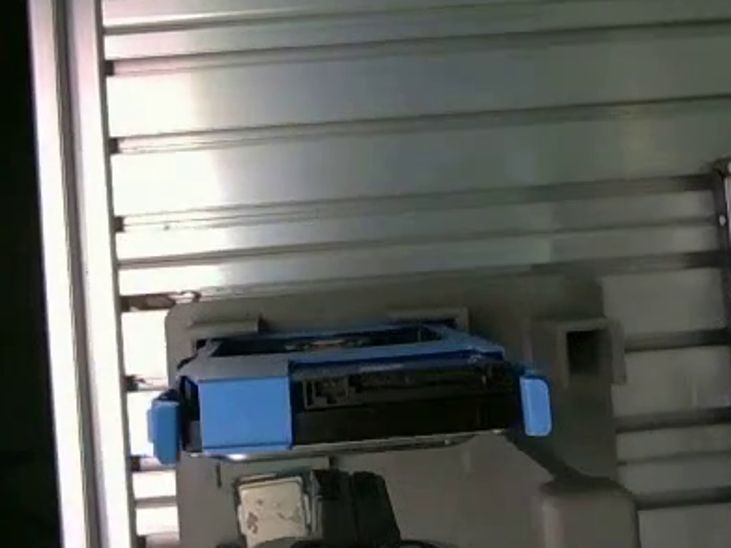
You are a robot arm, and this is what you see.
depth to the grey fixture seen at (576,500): 0.240 meters.
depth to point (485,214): 0.382 meters.
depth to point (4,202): 1.146 meters.
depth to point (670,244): 0.393 meters.
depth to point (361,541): 0.129 meters.
